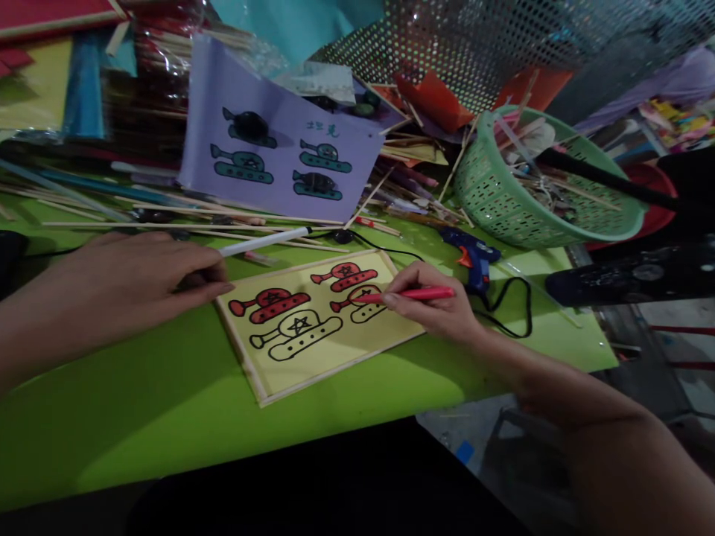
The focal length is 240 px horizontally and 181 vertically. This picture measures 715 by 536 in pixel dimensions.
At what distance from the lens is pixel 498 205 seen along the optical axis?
1.019 ft

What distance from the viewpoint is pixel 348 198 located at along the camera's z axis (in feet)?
0.93

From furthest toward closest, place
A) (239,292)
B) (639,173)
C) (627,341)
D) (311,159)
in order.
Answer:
(639,173), (627,341), (311,159), (239,292)

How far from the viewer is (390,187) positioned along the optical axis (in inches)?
13.65

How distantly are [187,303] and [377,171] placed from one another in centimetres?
31.1

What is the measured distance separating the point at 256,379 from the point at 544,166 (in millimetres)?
599

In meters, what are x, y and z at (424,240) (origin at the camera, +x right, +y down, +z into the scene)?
(0.097, -0.053, 0.332)

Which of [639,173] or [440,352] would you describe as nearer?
[440,352]

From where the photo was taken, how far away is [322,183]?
264mm

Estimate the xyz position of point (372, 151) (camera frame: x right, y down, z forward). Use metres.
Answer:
(0.018, -0.177, 0.268)

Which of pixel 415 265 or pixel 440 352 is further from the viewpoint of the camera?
pixel 440 352

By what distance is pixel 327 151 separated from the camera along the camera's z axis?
0.26 metres

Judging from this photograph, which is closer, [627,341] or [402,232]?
[402,232]

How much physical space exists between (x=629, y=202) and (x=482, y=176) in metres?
0.28

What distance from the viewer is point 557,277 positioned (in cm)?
36.5

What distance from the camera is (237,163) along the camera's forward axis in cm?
24.0

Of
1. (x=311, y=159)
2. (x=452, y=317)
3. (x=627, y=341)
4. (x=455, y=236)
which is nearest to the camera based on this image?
(x=452, y=317)

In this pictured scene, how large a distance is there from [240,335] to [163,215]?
171 millimetres

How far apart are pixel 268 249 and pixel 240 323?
0.10m

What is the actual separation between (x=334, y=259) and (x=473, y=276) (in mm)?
193

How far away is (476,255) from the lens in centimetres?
32.2

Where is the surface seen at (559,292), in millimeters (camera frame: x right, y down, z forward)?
(319, 52, 359)

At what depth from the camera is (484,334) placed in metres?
0.23
